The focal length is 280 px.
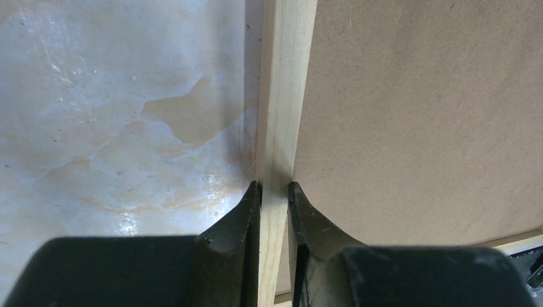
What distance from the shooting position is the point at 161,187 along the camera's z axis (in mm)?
138

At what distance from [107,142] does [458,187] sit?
228 mm

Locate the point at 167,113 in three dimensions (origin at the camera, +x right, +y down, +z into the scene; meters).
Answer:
(-0.046, -0.017, 0.117)

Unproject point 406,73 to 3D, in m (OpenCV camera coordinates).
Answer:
(0.064, -0.039, 0.135)

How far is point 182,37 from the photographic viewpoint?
0.102 meters

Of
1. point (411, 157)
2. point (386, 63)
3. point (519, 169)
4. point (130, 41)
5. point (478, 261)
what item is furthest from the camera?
point (519, 169)

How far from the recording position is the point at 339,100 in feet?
0.436

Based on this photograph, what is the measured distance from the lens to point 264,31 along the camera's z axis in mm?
107

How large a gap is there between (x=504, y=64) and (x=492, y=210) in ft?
0.492

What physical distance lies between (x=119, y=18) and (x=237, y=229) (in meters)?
0.081

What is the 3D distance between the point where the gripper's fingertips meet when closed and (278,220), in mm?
22

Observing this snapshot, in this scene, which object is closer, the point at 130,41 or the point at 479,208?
the point at 130,41

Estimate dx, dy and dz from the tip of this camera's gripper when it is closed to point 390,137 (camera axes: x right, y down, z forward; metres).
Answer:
(0.065, -0.029, 0.007)

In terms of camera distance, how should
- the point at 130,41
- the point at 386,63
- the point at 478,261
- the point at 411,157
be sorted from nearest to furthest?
the point at 478,261 → the point at 130,41 → the point at 386,63 → the point at 411,157

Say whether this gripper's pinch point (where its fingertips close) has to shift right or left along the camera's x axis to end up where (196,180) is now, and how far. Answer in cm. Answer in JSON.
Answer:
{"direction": "left", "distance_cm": 4.1}

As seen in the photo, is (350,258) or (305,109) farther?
(305,109)

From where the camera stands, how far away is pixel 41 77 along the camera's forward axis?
9.6 cm

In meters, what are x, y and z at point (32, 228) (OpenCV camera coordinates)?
(-0.116, 0.035, 0.130)

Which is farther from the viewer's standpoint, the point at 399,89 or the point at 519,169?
the point at 519,169

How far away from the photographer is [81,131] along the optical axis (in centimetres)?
11.1

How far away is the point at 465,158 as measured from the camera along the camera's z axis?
188 millimetres

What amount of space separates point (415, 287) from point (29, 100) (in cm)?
13.0

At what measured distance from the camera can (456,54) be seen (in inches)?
5.40

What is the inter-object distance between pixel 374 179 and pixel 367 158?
0.021 meters

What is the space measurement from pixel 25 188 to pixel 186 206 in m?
0.069

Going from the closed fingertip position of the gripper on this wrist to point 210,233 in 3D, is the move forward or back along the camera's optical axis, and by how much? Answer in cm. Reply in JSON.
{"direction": "back", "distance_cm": 6.8}

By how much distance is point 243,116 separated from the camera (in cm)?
12.8
